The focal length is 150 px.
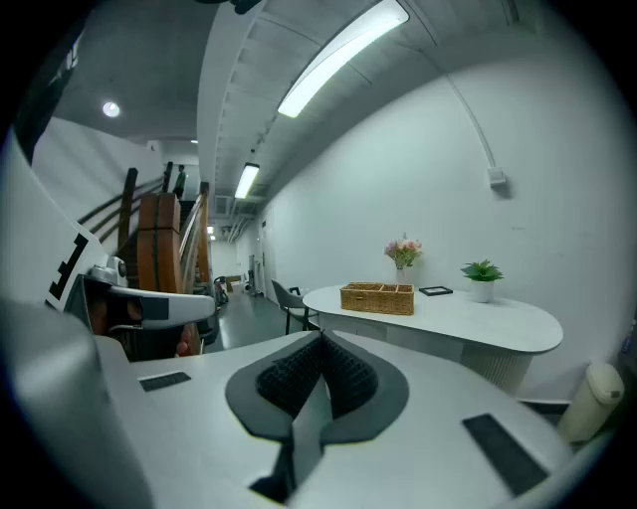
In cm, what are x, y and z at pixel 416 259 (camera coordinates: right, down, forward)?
(62.8, 1.9, 89.0)

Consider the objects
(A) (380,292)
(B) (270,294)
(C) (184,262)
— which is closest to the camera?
(A) (380,292)

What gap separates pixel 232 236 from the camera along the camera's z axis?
14.429 ft

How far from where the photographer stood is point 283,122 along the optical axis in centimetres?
153.9

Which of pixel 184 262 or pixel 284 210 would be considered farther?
pixel 284 210

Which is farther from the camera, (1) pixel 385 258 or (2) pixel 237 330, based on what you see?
(2) pixel 237 330

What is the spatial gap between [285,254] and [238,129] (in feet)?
6.66

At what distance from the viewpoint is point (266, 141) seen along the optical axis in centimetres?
184.7

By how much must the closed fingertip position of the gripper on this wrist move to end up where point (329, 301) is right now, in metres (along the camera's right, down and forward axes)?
(0.059, 0.189, 0.690)

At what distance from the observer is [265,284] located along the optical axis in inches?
148.08

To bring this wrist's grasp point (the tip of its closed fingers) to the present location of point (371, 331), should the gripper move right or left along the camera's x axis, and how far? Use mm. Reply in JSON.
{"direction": "right", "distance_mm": 211}

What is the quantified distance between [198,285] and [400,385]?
7.778ft

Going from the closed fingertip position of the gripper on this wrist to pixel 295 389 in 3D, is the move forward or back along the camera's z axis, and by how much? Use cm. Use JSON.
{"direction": "back", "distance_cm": 3.7}

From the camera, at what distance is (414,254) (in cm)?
79.6

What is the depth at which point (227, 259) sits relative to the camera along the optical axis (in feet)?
14.37

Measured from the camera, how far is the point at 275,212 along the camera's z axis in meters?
2.89

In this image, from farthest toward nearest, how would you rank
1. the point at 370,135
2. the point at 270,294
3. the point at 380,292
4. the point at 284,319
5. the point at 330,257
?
1. the point at 270,294
2. the point at 284,319
3. the point at 330,257
4. the point at 370,135
5. the point at 380,292

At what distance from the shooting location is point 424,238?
839mm

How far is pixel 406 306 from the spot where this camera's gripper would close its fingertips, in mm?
559

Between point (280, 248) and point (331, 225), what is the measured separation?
1.48 m

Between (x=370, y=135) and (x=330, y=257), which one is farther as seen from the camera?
(x=330, y=257)

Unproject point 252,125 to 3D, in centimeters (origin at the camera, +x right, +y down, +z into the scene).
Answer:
(-89.4, -173.2, 151.5)

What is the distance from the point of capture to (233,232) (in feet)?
14.24

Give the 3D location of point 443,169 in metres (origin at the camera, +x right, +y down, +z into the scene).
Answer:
(0.742, -0.529, 0.684)

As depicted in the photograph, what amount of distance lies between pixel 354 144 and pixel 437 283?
1355 mm

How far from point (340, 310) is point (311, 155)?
6.525 feet

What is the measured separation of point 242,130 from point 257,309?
315.4cm
